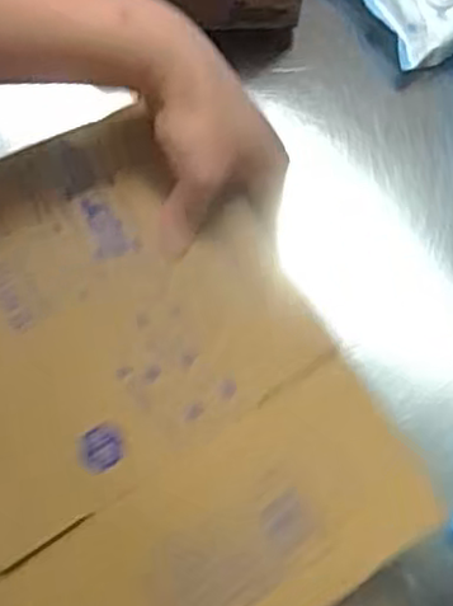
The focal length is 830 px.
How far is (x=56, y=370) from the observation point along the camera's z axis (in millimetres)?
448

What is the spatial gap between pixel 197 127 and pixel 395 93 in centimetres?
23.6

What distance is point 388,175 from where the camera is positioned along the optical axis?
0.611 meters

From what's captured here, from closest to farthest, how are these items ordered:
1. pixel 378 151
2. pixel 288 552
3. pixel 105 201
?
pixel 288 552, pixel 105 201, pixel 378 151

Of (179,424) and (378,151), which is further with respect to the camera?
(378,151)

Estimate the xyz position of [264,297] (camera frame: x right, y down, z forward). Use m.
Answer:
(0.021, -0.003, 0.443)

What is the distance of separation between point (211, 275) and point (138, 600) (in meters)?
0.169

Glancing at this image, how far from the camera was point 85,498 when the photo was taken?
434 mm

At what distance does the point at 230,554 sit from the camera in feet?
1.388

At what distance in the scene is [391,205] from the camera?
2.014 feet

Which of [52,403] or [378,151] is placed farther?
[378,151]

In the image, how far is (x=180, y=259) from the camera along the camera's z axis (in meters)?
0.452

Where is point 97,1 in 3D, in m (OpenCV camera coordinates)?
(-0.060, -0.139, 0.384)

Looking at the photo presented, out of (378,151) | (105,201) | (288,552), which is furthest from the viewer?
(378,151)

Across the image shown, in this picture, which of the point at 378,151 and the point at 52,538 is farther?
the point at 378,151

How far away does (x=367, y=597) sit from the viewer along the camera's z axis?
0.597 m

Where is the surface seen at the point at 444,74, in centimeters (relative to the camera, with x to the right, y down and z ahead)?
(15.6, -16.3, 57.4)

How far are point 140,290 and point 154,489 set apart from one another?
0.105m

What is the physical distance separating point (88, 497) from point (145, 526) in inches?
1.31

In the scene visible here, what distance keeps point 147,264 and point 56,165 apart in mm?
80

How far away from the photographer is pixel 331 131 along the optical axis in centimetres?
61.5

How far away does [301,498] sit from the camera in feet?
1.398

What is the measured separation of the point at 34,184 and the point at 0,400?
12.1cm
